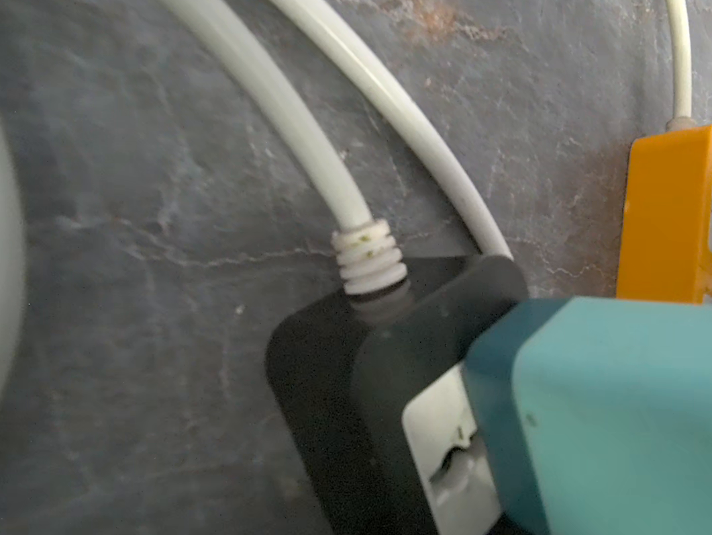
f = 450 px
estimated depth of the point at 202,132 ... 3.6 inches
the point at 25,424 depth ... 2.9 inches
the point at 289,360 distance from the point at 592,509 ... 2.3 inches
